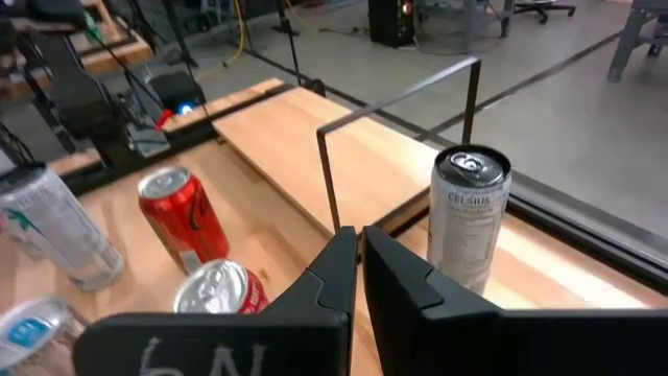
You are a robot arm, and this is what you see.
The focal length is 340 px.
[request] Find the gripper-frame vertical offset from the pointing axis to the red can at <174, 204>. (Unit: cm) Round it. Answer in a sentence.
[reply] The up/down move of the end effector in its own frame that lines it up with the red can at <174, 204> is 8 cm down.
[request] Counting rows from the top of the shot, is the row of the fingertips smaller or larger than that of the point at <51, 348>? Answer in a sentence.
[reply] The row number is smaller for the fingertips.
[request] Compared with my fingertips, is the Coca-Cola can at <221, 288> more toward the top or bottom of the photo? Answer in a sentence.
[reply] The Coca-Cola can at <221, 288> is closer to the bottom edge than the fingertips.
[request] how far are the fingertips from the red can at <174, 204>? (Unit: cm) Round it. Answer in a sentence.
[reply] Measured at the fingertips, my distance to the red can at <174, 204> is 29 cm.
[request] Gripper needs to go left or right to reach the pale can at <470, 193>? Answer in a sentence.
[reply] With respect to the fingers, the pale can at <470, 193> is located on the right.
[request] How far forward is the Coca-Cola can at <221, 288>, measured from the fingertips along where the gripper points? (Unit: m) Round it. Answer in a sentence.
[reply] Only counting the approach direction, the Coca-Cola can at <221, 288> is forward of the fingertip plane by 0.10 m.
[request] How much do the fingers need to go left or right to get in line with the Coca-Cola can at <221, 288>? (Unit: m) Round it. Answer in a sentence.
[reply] The left/right displacement of the Coca-Cola can at <221, 288> relative to the tool tip is 0.09 m left.
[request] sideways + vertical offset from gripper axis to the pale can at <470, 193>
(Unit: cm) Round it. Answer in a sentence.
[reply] The sideways and vertical offset from the gripper's axis to the pale can at <470, 193> is 8 cm right and 3 cm down.
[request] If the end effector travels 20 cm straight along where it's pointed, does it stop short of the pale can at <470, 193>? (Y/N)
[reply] N.
